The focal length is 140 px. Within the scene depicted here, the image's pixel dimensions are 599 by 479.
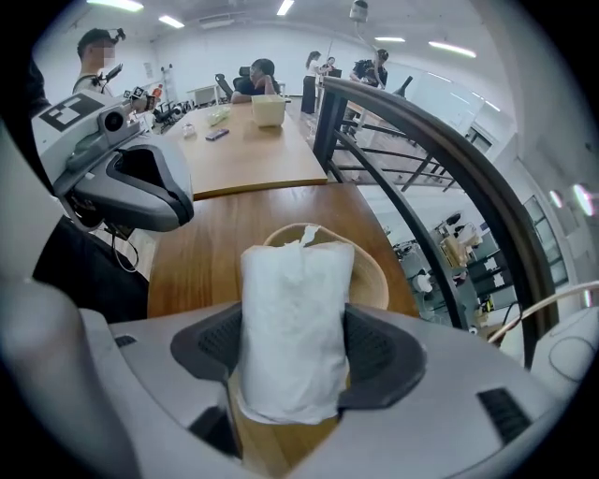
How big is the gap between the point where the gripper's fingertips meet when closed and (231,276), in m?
0.210

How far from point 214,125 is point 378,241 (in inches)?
38.38

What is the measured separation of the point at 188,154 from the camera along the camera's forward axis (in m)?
0.464

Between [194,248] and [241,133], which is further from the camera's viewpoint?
[241,133]

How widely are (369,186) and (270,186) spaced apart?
159.2cm

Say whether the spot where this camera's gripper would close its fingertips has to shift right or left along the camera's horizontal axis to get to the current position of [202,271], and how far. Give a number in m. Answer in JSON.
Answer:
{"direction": "left", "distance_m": 0.192}

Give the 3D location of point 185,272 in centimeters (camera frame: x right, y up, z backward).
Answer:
(-24.0, -7.9, -26.0)

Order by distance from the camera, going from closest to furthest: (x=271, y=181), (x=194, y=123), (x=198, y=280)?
(x=198, y=280) < (x=271, y=181) < (x=194, y=123)

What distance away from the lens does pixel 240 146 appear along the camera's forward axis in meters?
0.504

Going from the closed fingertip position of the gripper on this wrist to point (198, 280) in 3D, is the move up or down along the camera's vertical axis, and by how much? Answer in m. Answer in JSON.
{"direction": "down", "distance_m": 0.039}

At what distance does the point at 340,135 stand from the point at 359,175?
3.579ft

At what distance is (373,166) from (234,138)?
1.961 feet

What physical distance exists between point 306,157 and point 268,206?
27.6cm

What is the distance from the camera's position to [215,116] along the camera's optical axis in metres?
0.610

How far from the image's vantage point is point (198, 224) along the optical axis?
12.73 inches

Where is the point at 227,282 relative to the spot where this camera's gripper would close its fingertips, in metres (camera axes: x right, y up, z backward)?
(-0.131, -0.040, -0.159)

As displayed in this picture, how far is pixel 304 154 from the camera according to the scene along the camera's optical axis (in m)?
0.506

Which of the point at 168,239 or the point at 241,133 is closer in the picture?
the point at 168,239

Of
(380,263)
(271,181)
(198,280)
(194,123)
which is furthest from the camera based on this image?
(194,123)

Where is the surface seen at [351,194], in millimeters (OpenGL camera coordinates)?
(186, 142, -442)

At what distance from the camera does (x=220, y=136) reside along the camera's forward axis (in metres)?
0.541

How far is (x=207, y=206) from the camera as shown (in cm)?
35.4

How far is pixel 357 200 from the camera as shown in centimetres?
43.1

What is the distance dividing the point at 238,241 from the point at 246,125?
0.683 m

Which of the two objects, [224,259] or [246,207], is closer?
[224,259]

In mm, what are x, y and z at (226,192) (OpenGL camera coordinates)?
(-207, 133, -388)

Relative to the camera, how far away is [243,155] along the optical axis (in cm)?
47.1
